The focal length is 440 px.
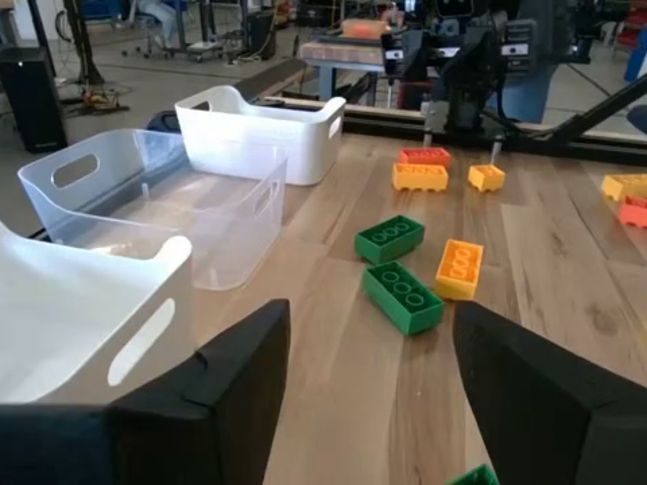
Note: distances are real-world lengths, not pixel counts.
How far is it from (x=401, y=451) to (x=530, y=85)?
1.937ft

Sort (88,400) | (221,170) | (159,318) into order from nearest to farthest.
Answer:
(88,400), (159,318), (221,170)

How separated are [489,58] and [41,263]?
51.3 centimetres

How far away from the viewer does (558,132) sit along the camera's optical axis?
65.5 cm

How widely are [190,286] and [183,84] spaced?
4445 millimetres

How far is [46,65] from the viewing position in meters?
2.796

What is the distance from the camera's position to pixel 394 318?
1.068 ft

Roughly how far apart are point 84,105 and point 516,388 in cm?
423.0

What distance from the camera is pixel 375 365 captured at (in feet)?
0.963

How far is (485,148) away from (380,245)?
0.378m

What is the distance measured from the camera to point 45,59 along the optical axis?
110.01 inches

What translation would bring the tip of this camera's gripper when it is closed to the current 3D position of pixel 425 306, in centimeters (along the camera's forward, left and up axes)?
(21.1, -6.1, -2.7)

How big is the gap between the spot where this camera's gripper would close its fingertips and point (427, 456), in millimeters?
168

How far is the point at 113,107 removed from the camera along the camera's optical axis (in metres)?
3.564

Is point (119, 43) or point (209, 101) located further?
point (119, 43)

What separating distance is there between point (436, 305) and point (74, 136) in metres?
3.471

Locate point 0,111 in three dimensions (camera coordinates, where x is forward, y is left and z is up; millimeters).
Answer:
(3619, 2619, 1067)

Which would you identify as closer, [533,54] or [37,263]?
[37,263]

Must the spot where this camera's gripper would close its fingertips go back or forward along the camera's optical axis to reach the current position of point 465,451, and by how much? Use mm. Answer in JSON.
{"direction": "forward", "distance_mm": 131}

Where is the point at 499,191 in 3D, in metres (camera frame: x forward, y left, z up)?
(0.546, -0.224, 0.064)

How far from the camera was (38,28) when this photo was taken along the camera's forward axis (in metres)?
3.487

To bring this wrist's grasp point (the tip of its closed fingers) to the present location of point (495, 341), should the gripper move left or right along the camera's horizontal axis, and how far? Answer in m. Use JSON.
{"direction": "right", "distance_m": 0.019}

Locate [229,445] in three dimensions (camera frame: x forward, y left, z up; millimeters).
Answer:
(63, 14, -29)

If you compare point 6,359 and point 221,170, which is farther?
point 221,170

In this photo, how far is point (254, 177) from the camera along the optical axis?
1.824 ft

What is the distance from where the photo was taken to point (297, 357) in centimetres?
30.0

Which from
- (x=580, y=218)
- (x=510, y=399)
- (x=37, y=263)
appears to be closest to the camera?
(x=510, y=399)
